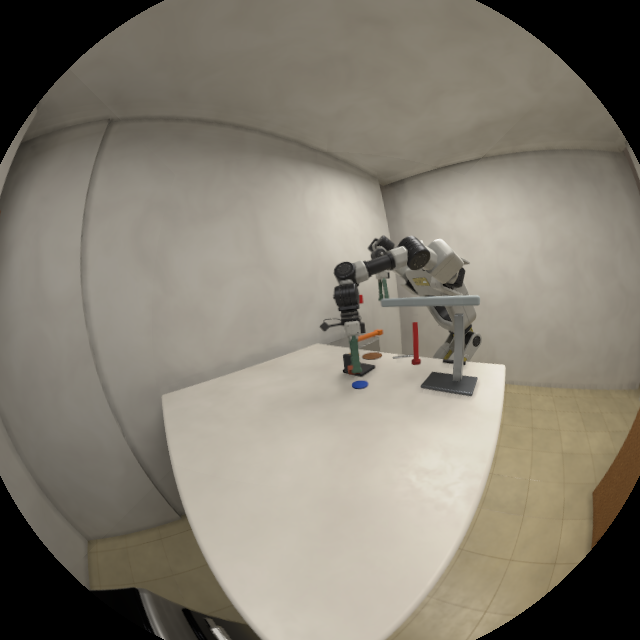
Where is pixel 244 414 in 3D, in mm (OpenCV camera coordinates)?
(-245, 306, 620)

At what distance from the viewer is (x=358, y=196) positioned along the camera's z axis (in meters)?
1.921

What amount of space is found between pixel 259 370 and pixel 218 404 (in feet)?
1.146

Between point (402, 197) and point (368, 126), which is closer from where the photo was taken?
point (368, 126)

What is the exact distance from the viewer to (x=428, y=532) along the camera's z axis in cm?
17.5

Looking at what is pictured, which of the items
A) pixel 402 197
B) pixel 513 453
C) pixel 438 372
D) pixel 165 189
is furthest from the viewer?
pixel 402 197

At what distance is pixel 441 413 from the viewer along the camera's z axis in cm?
47.1

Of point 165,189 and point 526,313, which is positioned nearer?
point 165,189

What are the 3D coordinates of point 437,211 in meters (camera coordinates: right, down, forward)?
(1.368, -1.263, 2.016)

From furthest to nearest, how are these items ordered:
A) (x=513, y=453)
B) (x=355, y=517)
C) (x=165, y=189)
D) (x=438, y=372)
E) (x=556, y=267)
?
(x=556, y=267)
(x=513, y=453)
(x=165, y=189)
(x=438, y=372)
(x=355, y=517)

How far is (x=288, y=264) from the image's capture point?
139.4cm

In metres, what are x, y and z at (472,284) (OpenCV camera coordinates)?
(1.682, -0.392, 1.929)

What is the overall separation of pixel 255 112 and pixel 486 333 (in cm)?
294.5

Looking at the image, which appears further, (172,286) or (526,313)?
(526,313)

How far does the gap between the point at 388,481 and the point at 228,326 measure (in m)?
1.077

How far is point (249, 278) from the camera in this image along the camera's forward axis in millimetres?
1210

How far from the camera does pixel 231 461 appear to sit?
1.310 ft

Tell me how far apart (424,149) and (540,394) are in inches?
110.18

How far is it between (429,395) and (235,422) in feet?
1.976

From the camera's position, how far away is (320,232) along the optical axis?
1.581m

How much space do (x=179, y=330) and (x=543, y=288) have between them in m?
3.032

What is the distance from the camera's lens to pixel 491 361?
1.876 metres

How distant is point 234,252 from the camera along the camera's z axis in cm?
113.6
